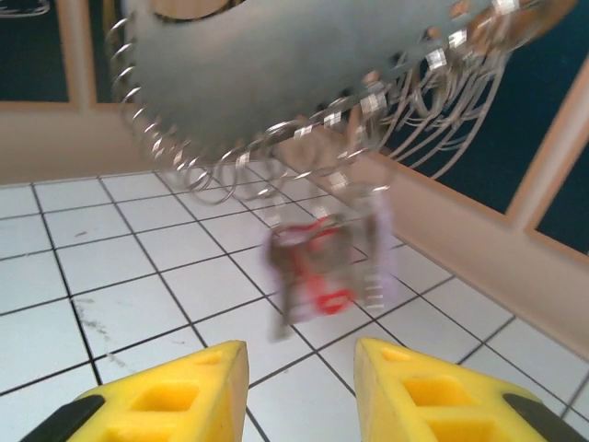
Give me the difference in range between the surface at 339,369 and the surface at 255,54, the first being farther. 0.26m
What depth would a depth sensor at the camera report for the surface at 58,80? 0.62m
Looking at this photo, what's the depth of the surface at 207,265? 0.50m
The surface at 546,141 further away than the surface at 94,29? no
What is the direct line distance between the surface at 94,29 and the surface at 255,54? 0.65m
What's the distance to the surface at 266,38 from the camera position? 0.13m
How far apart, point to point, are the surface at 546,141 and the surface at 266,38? 0.50m
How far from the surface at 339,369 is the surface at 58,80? 0.65m
